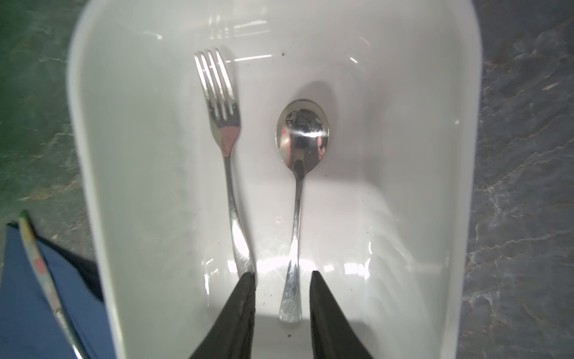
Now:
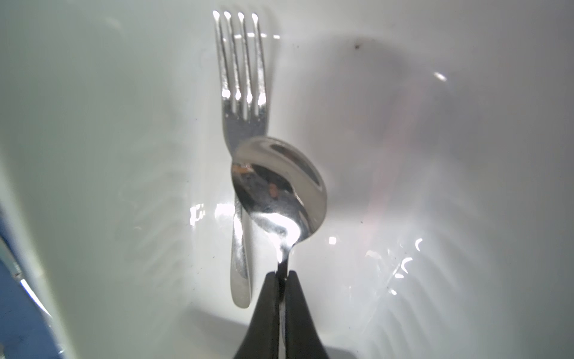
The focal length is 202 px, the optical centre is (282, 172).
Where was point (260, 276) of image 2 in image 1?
[260, 254]
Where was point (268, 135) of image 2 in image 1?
[241, 125]
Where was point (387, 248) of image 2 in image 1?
[354, 195]
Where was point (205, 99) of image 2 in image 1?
[196, 113]
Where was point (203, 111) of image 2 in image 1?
[196, 121]
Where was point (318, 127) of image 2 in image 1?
[274, 111]
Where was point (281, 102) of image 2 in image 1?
[246, 102]
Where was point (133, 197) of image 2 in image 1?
[150, 182]
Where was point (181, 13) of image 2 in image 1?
[175, 63]
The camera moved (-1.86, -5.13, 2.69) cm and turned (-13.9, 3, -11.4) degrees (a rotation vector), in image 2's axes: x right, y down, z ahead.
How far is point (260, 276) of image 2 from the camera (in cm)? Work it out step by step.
Match in image 1: (260, 254)
Lens distortion: small, but non-square pixels can throw off triangulation
Estimated depth ≈ 13.8 cm
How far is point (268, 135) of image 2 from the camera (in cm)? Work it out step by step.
Match in image 1: (241, 125)
Lens distortion: small
With the camera's turn undone = (241, 125) rotated by (13.9, -3, 11.4) degrees = (242, 59)
Disparity in y = 59 - 135 = -76 px
Pixels from centre = 59 - 172 = -113 px
Depth = (focal length · move down - pixels from centre · move ahead) / disparity = (202 · (-5.13) - (-113) · 2.69) / (-76) = (-1036.26 - (-303.97)) / (-76) = -732.29 / (-76) = 9.6 cm
